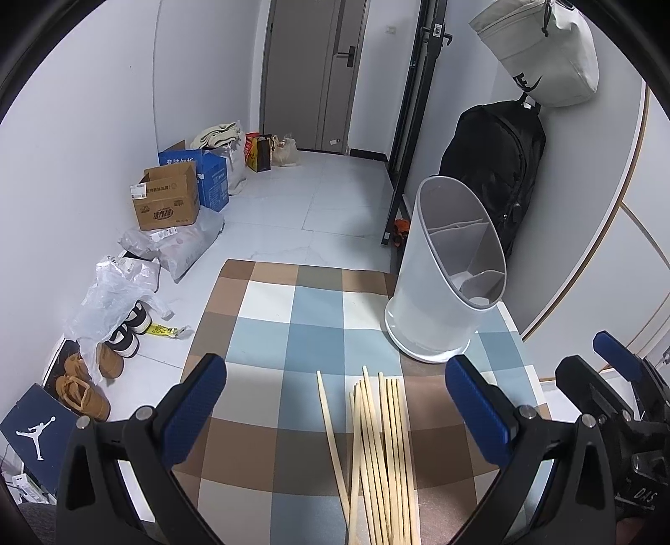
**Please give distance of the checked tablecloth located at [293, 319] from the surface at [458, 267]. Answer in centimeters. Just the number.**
20.1

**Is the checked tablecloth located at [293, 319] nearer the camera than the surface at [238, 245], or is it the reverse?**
checked tablecloth located at [293, 319]

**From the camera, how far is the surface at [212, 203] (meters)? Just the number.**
1.142

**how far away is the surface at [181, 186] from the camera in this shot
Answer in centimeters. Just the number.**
80.3

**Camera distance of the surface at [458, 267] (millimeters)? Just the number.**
269

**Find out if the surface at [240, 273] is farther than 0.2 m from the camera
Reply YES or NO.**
YES

